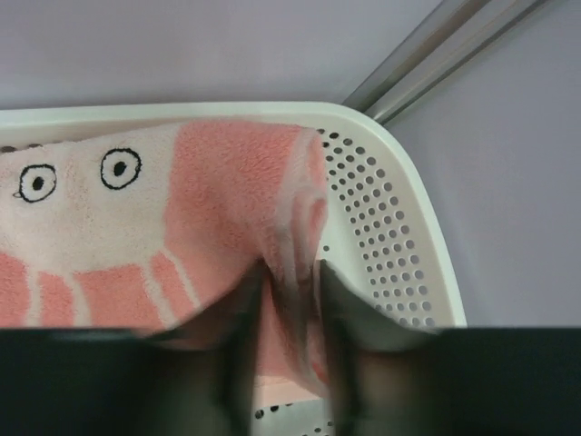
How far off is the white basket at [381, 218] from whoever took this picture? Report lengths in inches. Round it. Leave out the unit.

11

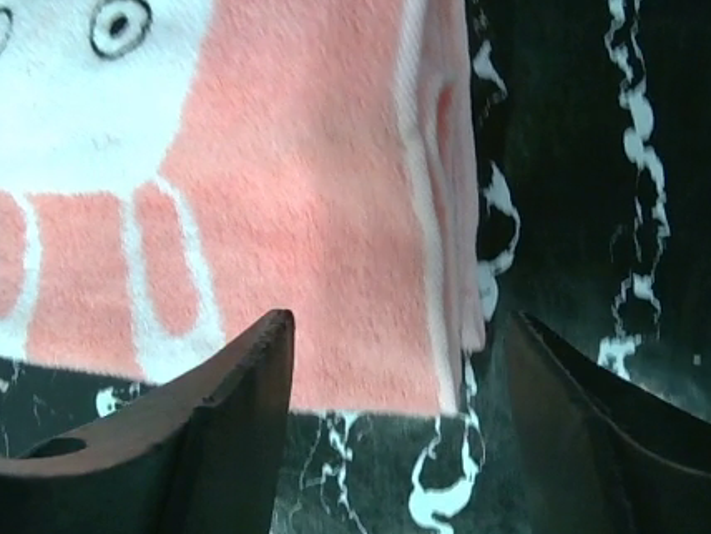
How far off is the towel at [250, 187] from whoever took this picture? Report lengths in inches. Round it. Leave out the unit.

7

